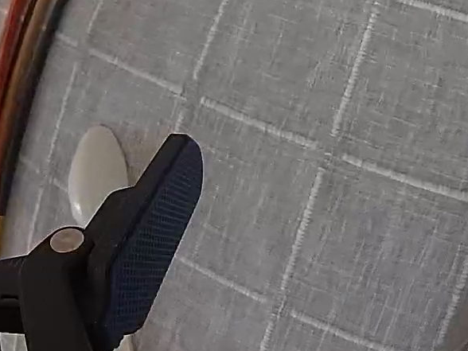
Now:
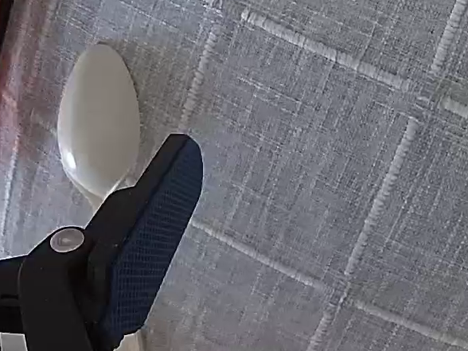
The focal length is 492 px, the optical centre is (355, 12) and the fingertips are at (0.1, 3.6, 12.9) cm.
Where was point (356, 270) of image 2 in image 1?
[289, 285]
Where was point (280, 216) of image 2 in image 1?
[232, 246]
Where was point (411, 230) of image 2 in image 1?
[327, 252]
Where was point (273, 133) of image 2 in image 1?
[225, 183]
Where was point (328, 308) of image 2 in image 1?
[271, 317]
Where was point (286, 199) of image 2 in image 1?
[235, 232]
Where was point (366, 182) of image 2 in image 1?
[291, 217]
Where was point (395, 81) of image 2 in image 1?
[306, 142]
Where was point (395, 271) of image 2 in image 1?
[318, 286]
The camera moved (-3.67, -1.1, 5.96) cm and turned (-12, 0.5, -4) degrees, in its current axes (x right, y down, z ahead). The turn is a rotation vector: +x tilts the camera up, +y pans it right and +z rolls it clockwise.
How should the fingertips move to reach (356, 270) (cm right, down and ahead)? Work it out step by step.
Same point in image 1: (289, 285)
Lens distortion: too large to triangulate
Depth ~ 14.4 cm
Right of the camera ~ 0.0 cm
Down from the camera ~ 8.4 cm
Offset = (right, down, depth) - fingertips = (0.0, 8.4, 14.4) - (0.1, 3.6, 12.9) = (-0.1, 4.8, 1.5) cm
Between the fingers? no
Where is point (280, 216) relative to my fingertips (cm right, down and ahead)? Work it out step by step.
Same point in image 1: (232, 246)
Lens distortion: too large to triangulate
Depth ~ 14.9 cm
Right of the camera ~ -2.4 cm
Down from the camera ~ 6.7 cm
Offset = (right, down, depth) - fingertips = (-2.4, 6.7, 14.9) - (0.1, 3.6, 12.9) = (-2.5, 3.1, 2.0) cm
Between the fingers? no
